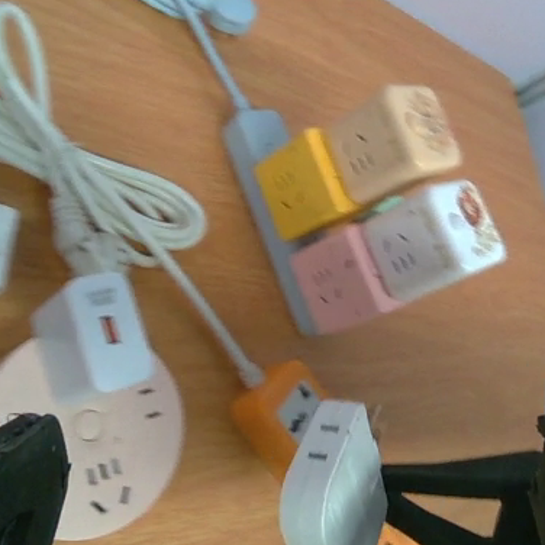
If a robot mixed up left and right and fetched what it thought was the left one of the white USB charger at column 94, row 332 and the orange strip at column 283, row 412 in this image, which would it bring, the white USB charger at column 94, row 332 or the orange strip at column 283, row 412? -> the orange strip
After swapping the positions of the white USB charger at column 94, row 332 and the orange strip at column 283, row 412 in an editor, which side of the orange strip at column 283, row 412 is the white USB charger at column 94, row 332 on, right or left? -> right
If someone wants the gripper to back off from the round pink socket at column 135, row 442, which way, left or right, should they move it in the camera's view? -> right
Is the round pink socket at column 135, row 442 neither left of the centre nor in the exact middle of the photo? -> no
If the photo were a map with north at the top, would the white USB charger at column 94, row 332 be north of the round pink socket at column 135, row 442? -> yes
